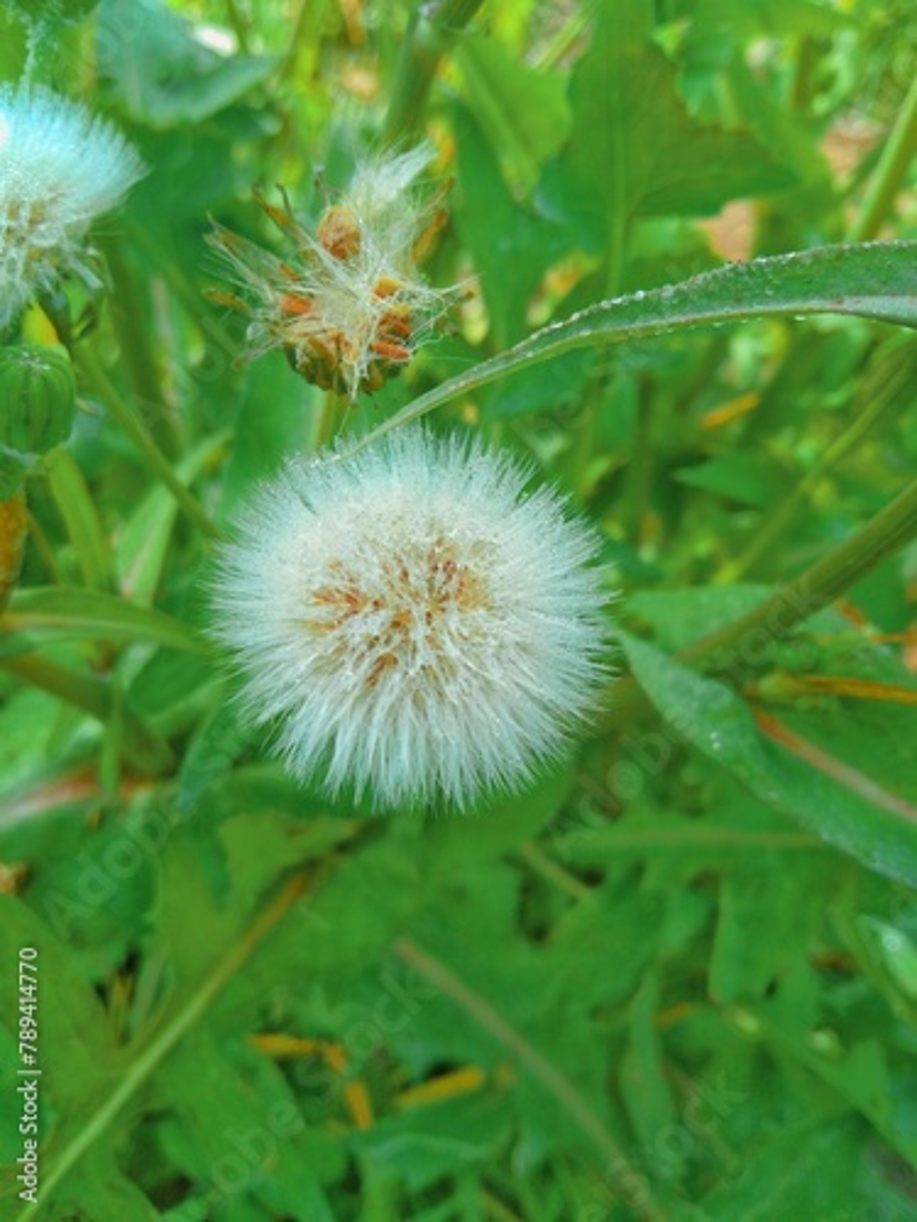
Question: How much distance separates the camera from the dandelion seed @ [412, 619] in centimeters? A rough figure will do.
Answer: 18 cm

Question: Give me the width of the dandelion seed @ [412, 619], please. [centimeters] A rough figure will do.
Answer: 3 cm

